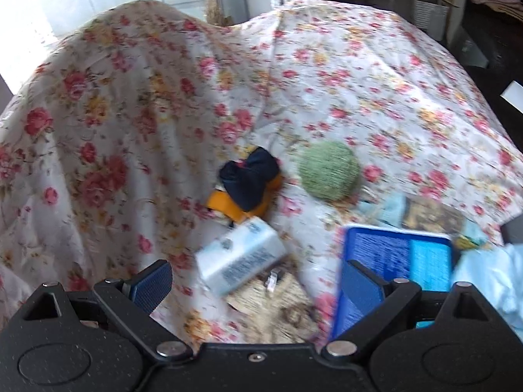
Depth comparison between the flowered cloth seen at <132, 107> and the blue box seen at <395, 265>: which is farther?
The flowered cloth.
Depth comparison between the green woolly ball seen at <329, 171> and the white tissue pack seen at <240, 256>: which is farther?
The green woolly ball.
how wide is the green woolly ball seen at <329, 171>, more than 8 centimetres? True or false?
false
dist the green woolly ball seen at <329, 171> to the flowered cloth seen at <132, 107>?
I get 195 millimetres.
